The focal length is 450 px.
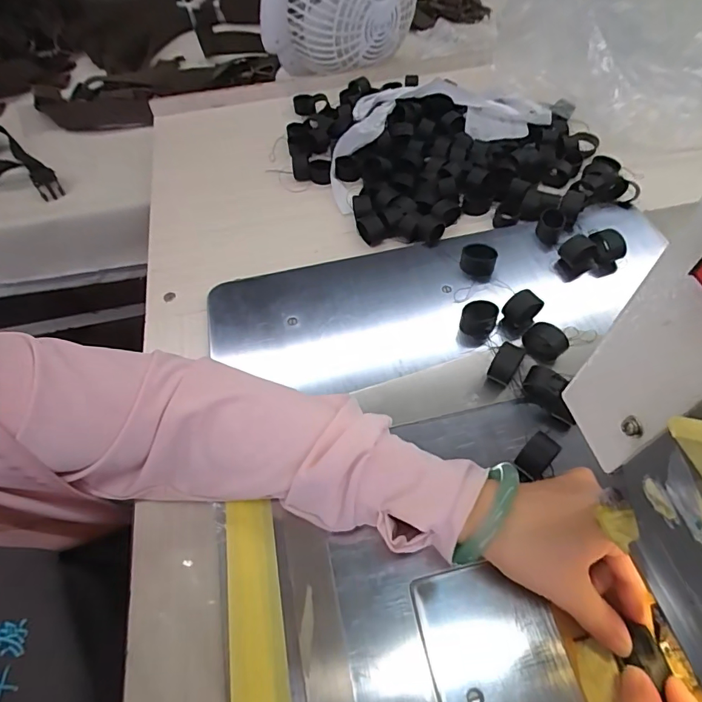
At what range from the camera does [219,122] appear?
2.102ft

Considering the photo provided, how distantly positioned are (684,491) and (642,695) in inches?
6.40

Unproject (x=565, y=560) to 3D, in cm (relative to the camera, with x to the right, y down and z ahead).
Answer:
(11.5, 11.2, 23.9)

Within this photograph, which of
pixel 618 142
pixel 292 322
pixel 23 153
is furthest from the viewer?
pixel 23 153

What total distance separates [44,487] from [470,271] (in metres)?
0.376

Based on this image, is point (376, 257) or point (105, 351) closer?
point (105, 351)

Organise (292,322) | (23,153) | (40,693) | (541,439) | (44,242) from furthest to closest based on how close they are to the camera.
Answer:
(23,153) > (44,242) > (292,322) > (541,439) > (40,693)

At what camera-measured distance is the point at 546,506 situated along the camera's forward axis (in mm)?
248

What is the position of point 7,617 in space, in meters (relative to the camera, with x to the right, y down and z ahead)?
(-0.180, 0.140, 0.235)

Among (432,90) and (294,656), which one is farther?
(432,90)

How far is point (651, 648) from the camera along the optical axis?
0.830 ft

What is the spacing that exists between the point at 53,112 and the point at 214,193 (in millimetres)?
413

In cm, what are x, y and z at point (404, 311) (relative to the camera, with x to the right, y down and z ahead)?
(4.9, -3.6, 41.3)

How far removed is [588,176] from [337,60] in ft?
1.278

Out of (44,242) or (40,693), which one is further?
(44,242)

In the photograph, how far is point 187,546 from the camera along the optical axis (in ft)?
1.000

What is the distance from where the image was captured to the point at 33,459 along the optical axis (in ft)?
0.827

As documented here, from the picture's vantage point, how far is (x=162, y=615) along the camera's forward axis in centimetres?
28.6

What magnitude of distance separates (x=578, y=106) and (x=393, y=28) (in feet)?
0.951

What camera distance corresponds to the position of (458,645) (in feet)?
0.881

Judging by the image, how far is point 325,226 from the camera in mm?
486

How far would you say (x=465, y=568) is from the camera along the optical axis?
11.20 inches

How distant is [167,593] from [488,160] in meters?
0.522
